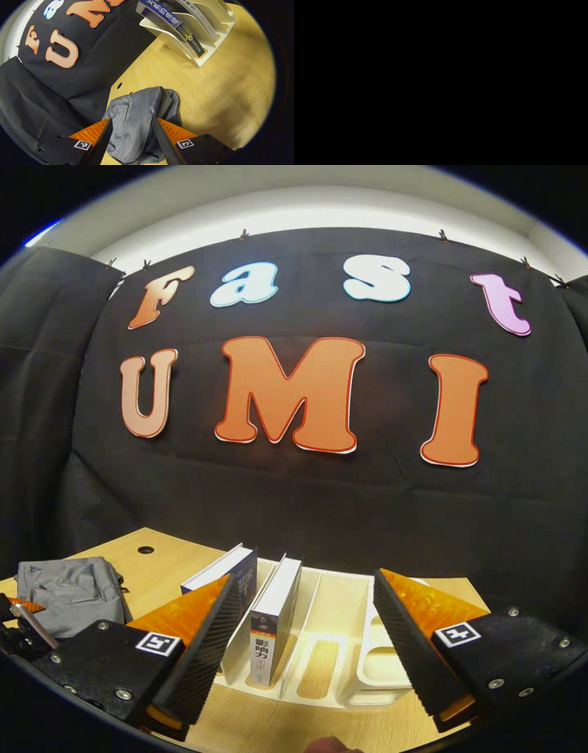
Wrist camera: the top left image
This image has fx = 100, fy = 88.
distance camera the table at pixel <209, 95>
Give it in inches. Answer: 7.3
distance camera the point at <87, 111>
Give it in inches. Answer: 35.0
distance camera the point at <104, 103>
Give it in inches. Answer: 38.3
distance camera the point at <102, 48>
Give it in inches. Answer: 23.5
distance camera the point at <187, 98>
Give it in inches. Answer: 9.1
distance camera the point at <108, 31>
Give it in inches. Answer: 20.9
